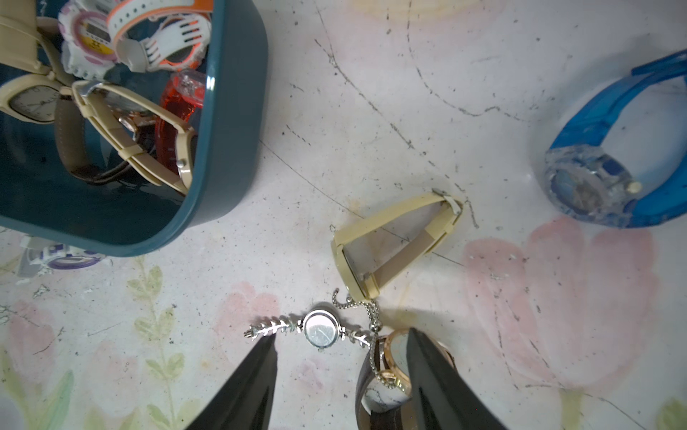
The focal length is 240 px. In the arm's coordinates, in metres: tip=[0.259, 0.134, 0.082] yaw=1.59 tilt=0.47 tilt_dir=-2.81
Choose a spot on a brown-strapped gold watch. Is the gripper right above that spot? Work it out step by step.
Brown-strapped gold watch: pixel (390, 357)
Spot straight below the gripper: (352, 306)
Offset right in the image ≈ 0.021 m
Offset up in the image ≈ -0.027 m
Image right, in the arm's axes = (cos(yaw), sin(yaw)) = (cos(1.59), sin(1.59)) = (-0.019, 1.000)
Image up, in the arm's axes = (-sin(yaw), cos(yaw)) = (-1.000, -0.019)
Move = offset right * image right + offset up * image up = 0.021 * (-0.019, 1.000) + (-0.027) * (-1.000, -0.019) = (0.027, 0.022) m
New position = tip + move = (0.259, 0.134) + (0.027, 0.022) = (0.286, 0.156) m
Length of the move = sqrt(0.027^2 + 0.022^2) = 0.035 m
Lined up (within 0.02 m)? 0.035 >= 0.02, so no
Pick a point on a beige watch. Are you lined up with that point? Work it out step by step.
Beige watch: pixel (394, 242)
Spot straight below the gripper: (352, 306)
Offset right in the image ≈ 0.025 m
Offset up in the image ≈ 0.031 m
Image right, in the arm's axes = (cos(yaw), sin(yaw)) = (cos(1.59), sin(1.59)) = (-0.019, 1.000)
Image up, in the arm's axes = (-sin(yaw), cos(yaw)) = (-1.000, -0.019)
Move = offset right * image right + offset up * image up = 0.025 * (-0.019, 1.000) + 0.031 * (-1.000, -0.019) = (-0.031, 0.024) m
New position = tip + move = (0.259, 0.134) + (-0.031, 0.024) = (0.228, 0.158) m
Length of the move = sqrt((-0.031)^2 + 0.024^2) = 0.039 m
Lined up (within 0.02 m)? 0.039 >= 0.02, so no
